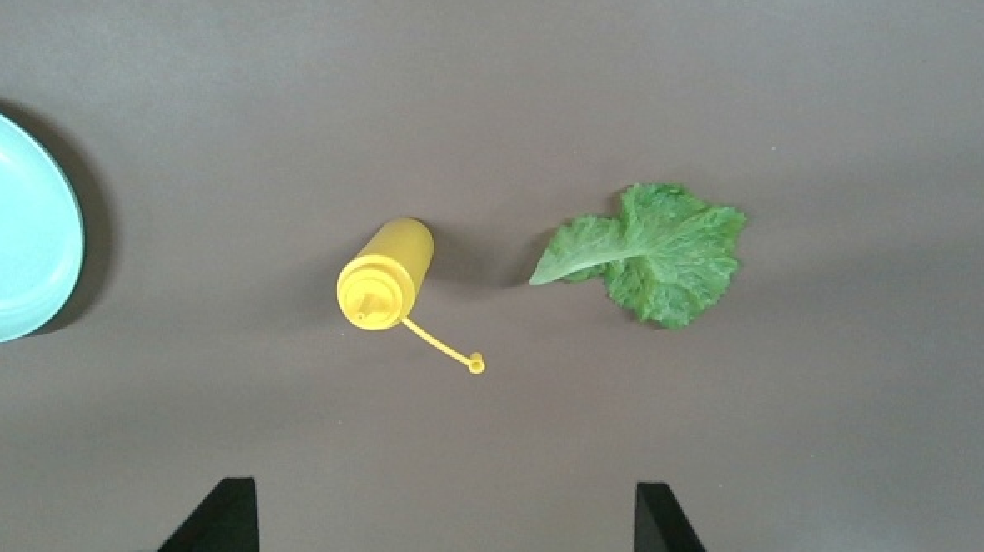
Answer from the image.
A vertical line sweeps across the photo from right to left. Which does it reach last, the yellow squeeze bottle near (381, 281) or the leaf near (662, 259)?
the yellow squeeze bottle
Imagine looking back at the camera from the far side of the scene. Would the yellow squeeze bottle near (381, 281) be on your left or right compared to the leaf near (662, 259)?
right
